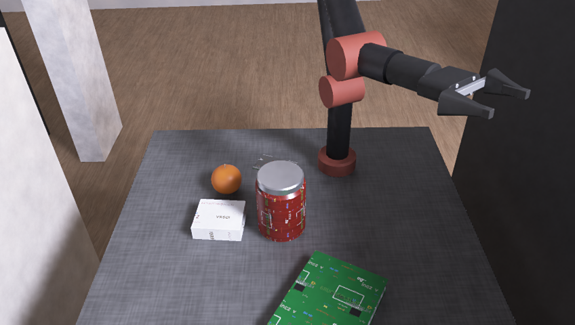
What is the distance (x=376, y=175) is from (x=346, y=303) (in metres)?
0.34

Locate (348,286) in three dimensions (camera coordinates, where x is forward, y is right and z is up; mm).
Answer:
(707, 95, -191)

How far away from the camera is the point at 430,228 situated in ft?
2.75

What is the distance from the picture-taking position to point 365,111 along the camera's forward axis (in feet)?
7.56

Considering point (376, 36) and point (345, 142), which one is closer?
point (376, 36)

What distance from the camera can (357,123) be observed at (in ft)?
7.28

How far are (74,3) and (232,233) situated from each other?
1.38m

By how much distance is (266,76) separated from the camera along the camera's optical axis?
262.0cm

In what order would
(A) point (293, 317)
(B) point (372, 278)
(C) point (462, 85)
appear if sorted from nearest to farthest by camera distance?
(C) point (462, 85), (A) point (293, 317), (B) point (372, 278)

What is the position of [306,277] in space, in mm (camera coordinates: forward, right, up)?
(721, 29, -181)

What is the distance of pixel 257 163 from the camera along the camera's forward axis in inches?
39.17

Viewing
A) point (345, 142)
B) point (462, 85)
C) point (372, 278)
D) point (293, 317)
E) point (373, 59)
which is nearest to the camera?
point (462, 85)

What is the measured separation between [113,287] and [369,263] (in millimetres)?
423

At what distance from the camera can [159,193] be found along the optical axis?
92.4cm

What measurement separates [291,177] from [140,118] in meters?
1.71

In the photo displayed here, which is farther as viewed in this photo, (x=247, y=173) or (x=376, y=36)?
(x=247, y=173)

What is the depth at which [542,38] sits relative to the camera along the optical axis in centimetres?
77.0

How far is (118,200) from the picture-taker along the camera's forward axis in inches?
71.22

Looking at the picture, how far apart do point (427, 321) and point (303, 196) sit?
0.890 feet

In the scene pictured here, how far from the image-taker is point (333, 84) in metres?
0.83

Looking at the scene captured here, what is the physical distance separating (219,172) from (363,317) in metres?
0.39

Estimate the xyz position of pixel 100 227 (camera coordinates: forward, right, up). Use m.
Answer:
(1.693, -0.693, -0.239)

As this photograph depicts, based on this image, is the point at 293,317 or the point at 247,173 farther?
the point at 247,173
